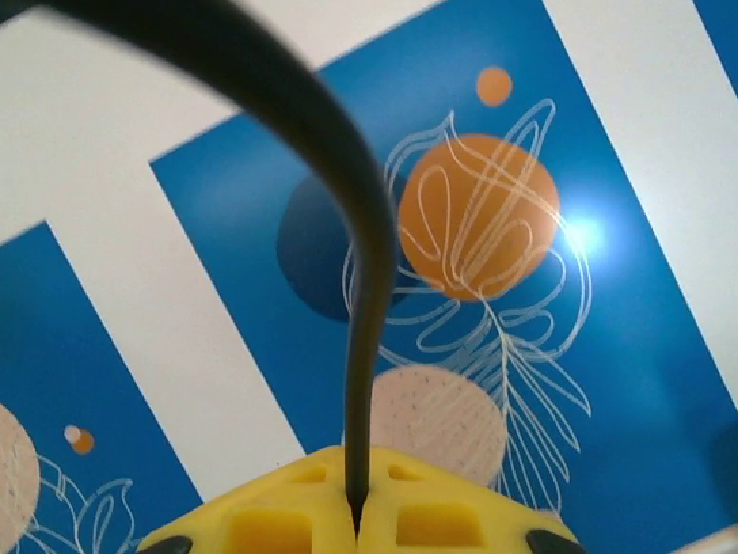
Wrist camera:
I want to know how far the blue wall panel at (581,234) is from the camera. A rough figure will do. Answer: 21 inches
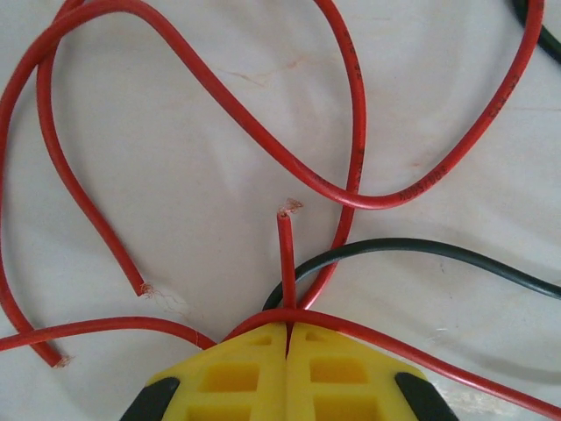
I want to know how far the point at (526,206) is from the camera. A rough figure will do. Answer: 3 inches
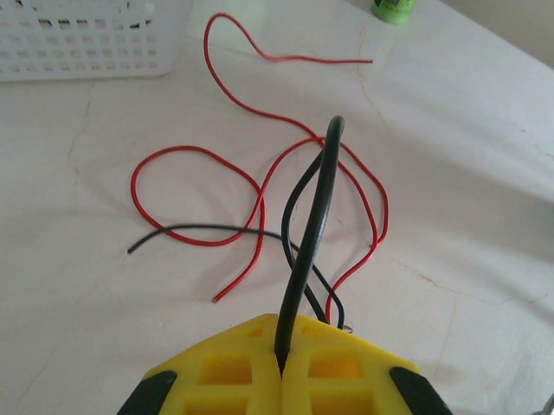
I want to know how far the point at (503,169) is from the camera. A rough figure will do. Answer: 13 inches
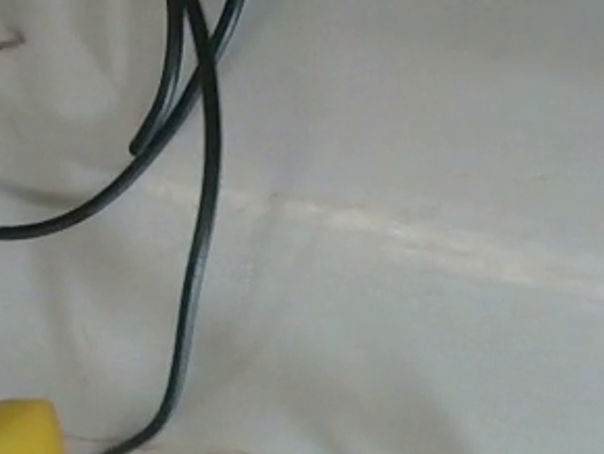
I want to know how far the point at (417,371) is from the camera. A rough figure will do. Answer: 7 inches
